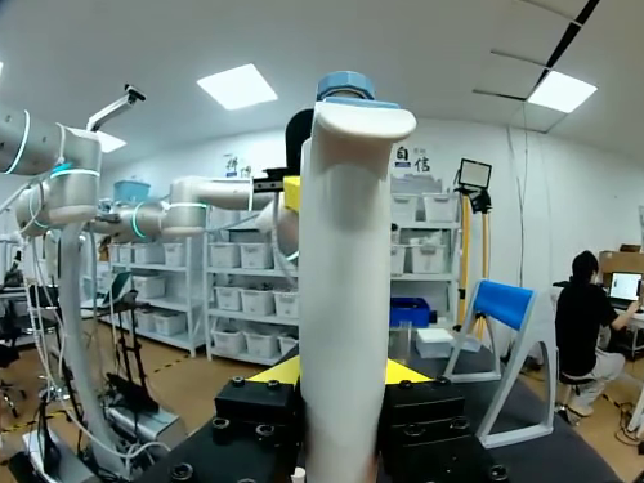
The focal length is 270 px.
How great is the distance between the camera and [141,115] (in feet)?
7.964

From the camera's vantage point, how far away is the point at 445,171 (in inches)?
100.56

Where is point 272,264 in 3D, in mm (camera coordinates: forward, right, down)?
(2492, -461, 211)

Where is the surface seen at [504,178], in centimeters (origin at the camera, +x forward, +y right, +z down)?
(238.7, 193.0, -71.4)

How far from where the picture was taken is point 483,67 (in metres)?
1.604

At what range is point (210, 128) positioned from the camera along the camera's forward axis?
3.018m

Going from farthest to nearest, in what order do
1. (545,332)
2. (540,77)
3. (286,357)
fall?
(540,77) → (286,357) → (545,332)

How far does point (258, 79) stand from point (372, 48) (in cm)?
101.5

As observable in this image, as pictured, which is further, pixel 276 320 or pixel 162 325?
pixel 162 325

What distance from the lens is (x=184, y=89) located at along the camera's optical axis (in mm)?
2127

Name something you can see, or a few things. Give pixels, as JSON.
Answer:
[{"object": "pipette", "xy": [343, 281]}]

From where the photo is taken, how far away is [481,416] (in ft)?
1.263

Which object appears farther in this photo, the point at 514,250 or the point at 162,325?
the point at 162,325

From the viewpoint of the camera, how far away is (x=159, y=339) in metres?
2.665

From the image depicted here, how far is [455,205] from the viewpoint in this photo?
79.49 inches

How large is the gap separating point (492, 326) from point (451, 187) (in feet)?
7.548

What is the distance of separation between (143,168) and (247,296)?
3.074 metres

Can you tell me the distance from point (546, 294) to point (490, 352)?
1.881 feet
